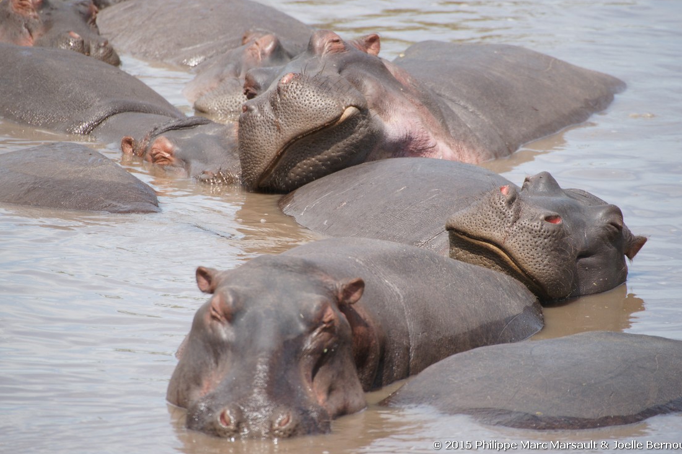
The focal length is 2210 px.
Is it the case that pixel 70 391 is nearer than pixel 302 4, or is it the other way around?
pixel 70 391

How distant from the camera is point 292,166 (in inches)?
592

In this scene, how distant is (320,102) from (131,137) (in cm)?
350

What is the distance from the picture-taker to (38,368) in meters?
9.01

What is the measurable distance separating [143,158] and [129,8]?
985cm

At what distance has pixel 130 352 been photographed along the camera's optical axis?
951cm

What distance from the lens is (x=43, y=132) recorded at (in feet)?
61.6

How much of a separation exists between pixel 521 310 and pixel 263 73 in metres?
5.54

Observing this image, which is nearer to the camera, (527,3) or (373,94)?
(373,94)

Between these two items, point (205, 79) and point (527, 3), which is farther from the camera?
point (527, 3)

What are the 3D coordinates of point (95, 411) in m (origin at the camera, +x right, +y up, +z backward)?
(-0.92, -0.69, -8.28)

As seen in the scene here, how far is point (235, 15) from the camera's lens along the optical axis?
2504cm

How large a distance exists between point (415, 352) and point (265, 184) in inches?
243

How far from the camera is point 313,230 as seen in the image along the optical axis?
13.9m

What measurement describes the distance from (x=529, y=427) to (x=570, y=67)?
1367 centimetres

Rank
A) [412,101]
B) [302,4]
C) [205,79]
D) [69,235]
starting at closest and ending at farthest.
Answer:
[69,235] < [412,101] < [205,79] < [302,4]

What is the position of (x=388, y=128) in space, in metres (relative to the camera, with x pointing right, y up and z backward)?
(0.33, 0.67, -15.11)

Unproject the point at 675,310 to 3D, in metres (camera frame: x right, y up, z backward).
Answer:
(1.75, -0.44, -11.59)

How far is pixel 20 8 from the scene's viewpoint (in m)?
21.4

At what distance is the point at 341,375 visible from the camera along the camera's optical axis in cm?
814

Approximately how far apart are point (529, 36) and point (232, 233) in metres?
15.3

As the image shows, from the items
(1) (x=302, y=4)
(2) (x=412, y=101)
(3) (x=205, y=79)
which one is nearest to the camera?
(2) (x=412, y=101)

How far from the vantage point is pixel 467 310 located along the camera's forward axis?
10.1 m
